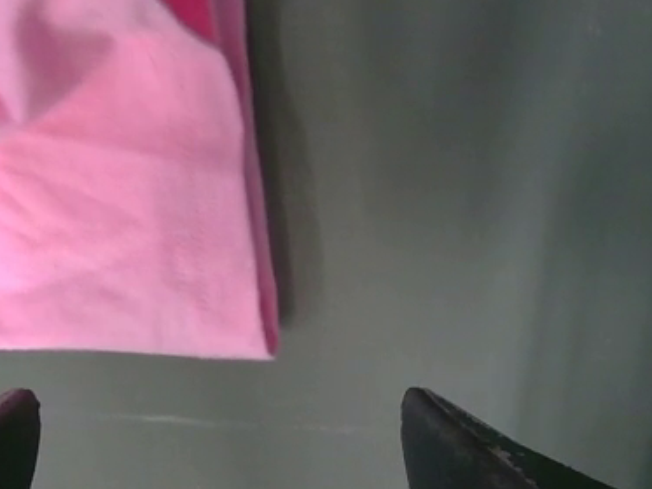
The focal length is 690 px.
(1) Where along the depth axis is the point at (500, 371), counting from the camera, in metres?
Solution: 0.206 m
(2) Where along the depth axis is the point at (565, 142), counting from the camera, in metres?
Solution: 0.172 m
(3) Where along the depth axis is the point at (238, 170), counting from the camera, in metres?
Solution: 0.172 m
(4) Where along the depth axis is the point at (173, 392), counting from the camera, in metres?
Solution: 0.231 m
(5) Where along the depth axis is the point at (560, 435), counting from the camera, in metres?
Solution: 0.213 m
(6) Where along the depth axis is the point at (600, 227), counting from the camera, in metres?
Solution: 0.181 m
